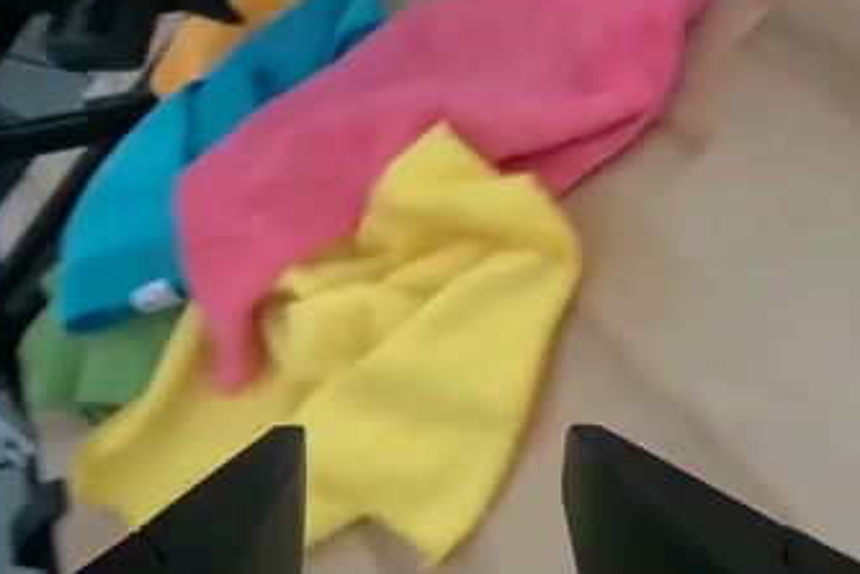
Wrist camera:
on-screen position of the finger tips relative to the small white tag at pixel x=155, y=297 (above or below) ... Below.
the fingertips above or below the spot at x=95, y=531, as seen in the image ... Above.
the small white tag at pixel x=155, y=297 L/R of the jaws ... Left.
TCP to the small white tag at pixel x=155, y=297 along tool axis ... 33.9 cm.
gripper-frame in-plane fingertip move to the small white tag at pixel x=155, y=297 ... 13.3 cm to the left, 9.9 cm down.
